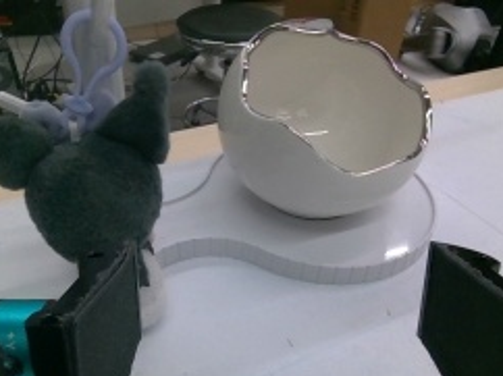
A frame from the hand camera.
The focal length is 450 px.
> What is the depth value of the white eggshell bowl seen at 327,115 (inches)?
13.2 inches
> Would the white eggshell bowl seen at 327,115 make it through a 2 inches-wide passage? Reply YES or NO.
NO
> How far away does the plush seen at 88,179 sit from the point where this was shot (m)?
0.194 metres
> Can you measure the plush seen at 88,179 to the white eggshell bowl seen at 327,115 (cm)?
20.5 centimetres
